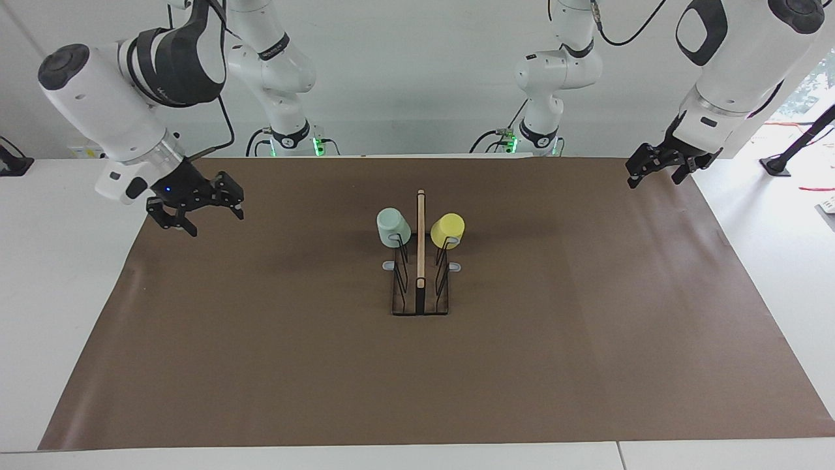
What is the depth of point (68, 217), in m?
1.09
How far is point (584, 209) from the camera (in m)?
1.14
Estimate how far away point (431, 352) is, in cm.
89.4
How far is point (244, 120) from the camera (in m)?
1.85
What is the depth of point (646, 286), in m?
1.00
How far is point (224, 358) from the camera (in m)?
0.88
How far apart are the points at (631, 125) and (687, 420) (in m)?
1.55
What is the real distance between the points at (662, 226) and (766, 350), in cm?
36.7
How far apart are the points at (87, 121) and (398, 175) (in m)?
0.79
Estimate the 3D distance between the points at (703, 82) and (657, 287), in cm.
57.4
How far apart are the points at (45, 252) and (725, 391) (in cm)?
164.0
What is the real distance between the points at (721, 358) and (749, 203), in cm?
55.2
